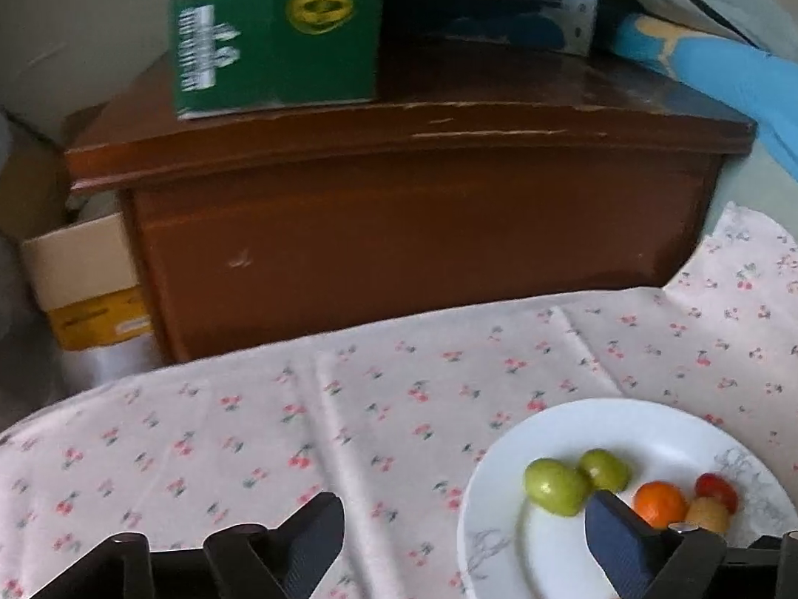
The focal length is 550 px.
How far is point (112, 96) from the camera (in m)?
0.53
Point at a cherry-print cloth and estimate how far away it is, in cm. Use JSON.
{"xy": [384, 413], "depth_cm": 33.7}
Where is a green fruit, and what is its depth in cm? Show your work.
Position in the image: (553, 483)
Edges: (544, 509), (566, 465)
Span in the image = sqrt((566 - 544)^2 + (509 - 465)^2) = 49 px
Actual span ≈ 2.6 cm
Depth = focal length * actual span / span in the image = 550 * 2.6 / 49 = 29.2 cm
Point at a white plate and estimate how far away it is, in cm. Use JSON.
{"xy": [532, 587], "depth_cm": 25.5}
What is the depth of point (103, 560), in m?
0.08
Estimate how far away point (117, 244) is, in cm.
39.9
